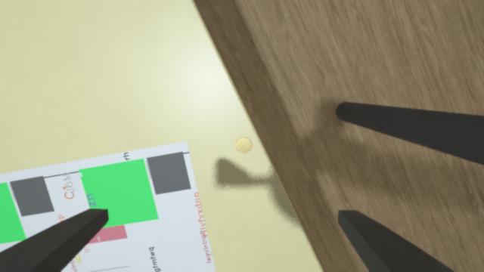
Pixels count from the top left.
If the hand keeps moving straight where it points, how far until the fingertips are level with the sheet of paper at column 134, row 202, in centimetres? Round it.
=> around 20 centimetres
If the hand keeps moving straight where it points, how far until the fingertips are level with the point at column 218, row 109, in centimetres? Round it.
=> around 20 centimetres
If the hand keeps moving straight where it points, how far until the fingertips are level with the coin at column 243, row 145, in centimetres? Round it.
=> around 20 centimetres
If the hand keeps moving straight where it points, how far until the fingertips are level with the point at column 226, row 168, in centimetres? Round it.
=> around 20 centimetres
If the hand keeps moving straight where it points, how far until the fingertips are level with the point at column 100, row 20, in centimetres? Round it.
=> around 20 centimetres
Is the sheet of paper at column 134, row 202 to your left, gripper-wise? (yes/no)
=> yes
